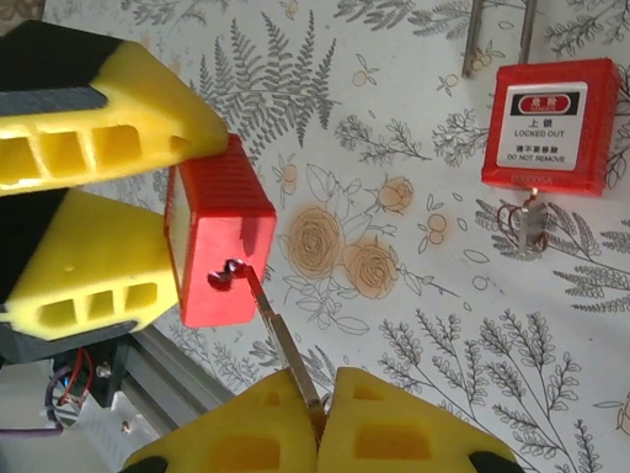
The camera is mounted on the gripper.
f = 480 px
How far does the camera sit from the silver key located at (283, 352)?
3.6 inches
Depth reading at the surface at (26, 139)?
4.4 inches
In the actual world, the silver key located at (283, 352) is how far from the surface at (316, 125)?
7.7 inches
